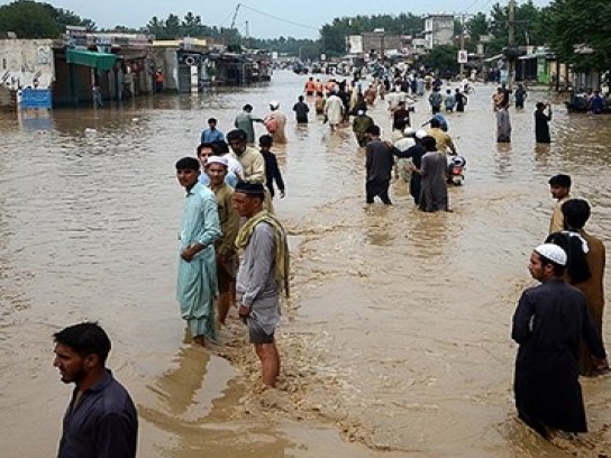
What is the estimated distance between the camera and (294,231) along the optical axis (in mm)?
13576

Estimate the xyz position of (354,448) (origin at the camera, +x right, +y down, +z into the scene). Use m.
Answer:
(0.31, 1.40, 6.06)

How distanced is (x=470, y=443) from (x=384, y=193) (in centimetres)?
954

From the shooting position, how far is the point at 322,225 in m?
14.0

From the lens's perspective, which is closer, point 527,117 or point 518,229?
point 518,229

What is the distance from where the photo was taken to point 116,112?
137ft

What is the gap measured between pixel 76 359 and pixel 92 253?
8555 mm

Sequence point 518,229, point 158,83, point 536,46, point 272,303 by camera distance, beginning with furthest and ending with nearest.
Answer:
point 536,46
point 158,83
point 518,229
point 272,303

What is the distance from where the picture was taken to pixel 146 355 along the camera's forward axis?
817 centimetres

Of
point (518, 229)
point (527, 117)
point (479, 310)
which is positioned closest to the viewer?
point (479, 310)

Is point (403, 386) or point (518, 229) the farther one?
point (518, 229)

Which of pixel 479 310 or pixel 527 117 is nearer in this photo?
pixel 479 310

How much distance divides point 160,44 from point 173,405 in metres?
57.1

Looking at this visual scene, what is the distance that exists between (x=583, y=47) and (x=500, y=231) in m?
27.6

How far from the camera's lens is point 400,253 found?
39.2 ft

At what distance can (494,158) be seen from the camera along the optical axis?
73.1 ft

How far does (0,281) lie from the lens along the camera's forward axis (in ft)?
35.8

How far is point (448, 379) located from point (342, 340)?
139 centimetres

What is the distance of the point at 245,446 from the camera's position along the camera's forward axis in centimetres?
621

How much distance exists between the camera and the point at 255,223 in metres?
6.83

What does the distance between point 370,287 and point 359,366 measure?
2.59m

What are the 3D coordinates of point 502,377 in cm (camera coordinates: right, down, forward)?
(152, 115, 728)

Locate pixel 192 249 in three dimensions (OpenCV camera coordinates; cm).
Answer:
(-89, 17, 777)
